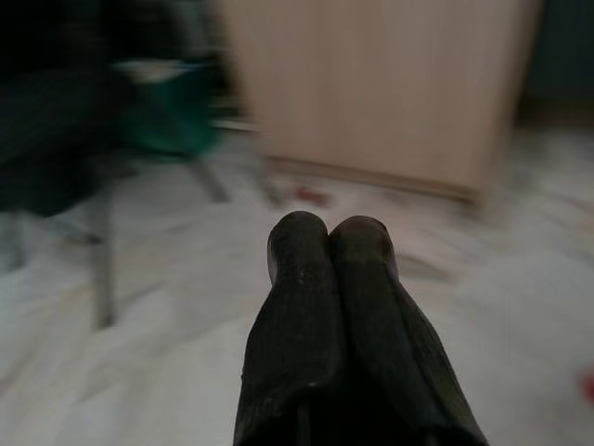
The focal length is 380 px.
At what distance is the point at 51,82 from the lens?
80.7 centimetres

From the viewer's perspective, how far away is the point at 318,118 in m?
0.857

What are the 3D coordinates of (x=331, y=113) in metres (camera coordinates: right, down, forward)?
(0.070, -0.237, 0.832)

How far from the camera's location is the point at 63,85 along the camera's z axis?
0.800m

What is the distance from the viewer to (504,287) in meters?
0.744

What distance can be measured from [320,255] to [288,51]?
2.599ft

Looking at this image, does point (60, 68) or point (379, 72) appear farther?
point (60, 68)

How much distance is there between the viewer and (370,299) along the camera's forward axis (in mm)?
63

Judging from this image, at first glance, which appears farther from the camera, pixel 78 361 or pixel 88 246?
pixel 88 246

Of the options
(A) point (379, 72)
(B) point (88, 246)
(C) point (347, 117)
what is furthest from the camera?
(B) point (88, 246)

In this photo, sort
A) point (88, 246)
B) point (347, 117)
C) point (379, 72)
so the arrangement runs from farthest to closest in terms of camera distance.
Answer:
point (88, 246), point (347, 117), point (379, 72)

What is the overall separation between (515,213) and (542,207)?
2.44 inches

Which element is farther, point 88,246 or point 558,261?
point 88,246

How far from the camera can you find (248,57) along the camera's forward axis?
2.735 ft

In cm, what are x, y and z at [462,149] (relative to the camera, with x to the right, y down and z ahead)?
(32.8, -14.6, 75.9)

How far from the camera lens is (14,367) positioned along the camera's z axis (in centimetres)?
80.0

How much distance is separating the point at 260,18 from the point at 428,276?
62.6cm

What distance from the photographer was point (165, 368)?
74.5cm

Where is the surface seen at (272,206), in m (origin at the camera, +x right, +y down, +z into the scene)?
(-0.072, -0.040, 0.993)

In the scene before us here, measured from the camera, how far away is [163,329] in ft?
2.605

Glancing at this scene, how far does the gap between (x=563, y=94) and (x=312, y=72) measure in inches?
20.25

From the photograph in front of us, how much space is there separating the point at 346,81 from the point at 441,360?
0.774 meters

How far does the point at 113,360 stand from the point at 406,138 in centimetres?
76.1
